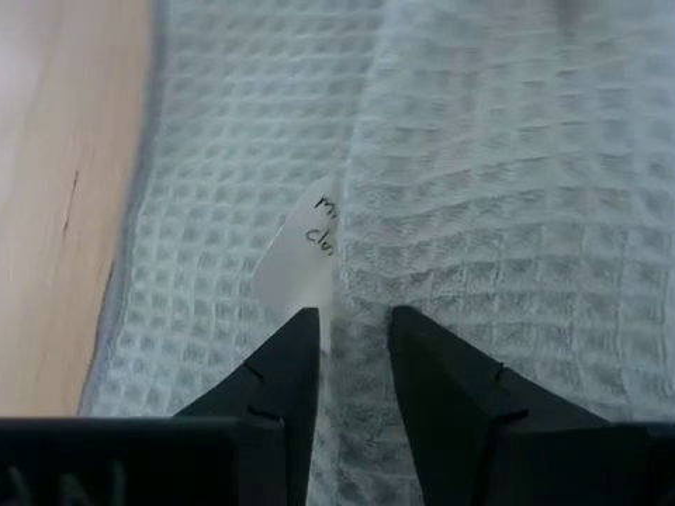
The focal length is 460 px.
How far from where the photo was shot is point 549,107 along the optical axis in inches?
4.63

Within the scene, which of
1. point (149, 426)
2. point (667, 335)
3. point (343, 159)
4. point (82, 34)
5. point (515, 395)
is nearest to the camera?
point (149, 426)

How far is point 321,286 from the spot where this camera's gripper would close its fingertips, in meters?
0.021

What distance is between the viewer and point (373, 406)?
10.9cm

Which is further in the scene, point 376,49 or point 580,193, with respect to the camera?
point 376,49

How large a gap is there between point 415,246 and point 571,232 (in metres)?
0.035

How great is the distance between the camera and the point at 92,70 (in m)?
0.157

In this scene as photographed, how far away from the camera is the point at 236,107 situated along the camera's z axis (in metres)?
0.151

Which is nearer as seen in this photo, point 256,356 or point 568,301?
point 256,356

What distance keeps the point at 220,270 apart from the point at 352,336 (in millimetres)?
47

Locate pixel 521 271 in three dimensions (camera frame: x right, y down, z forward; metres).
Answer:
(0.042, 0.004, 0.108)

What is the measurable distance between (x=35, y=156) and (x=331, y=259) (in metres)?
0.116

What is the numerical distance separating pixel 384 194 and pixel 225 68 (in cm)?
7.7

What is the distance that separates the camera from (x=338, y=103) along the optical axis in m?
0.141

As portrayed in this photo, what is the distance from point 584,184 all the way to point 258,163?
0.296 ft

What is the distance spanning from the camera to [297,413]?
0.222 ft

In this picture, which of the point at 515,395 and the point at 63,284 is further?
the point at 63,284

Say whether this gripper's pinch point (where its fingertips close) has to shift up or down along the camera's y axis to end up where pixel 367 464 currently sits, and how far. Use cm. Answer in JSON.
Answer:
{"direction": "down", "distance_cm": 3.0}

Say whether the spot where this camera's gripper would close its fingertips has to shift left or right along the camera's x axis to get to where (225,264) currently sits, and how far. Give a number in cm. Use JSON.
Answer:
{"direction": "left", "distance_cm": 3.8}

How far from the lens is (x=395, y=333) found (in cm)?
9.7

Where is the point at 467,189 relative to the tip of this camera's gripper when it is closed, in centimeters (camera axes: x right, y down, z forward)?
(2.8, -3.6, 0.6)

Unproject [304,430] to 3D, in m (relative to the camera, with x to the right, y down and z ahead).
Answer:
(-0.006, 0.030, 0.076)

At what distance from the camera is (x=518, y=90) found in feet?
0.400

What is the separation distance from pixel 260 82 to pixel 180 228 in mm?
56

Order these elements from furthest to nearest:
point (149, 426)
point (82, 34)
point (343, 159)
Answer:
1. point (82, 34)
2. point (343, 159)
3. point (149, 426)

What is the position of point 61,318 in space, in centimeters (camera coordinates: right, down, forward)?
(-8.8, 2.1, 14.0)

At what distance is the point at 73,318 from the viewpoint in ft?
0.455
